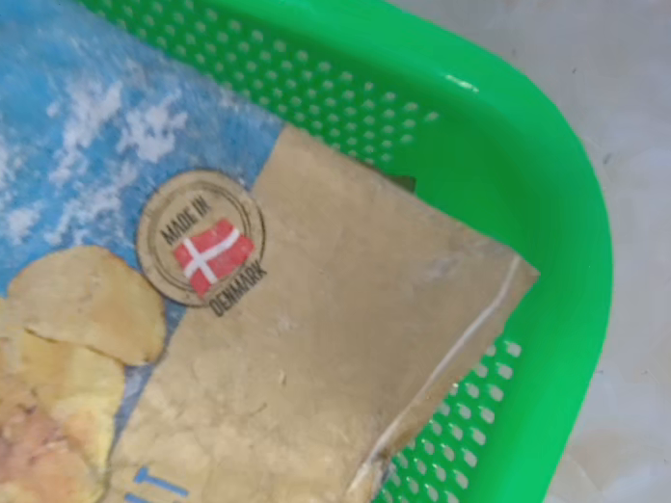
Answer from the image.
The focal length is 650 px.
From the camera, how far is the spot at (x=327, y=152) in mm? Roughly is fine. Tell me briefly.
175mm.

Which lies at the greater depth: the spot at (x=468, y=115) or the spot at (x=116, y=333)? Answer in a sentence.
The spot at (x=468, y=115) is the farther one.

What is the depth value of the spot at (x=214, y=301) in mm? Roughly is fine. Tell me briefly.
Depth: 169mm.

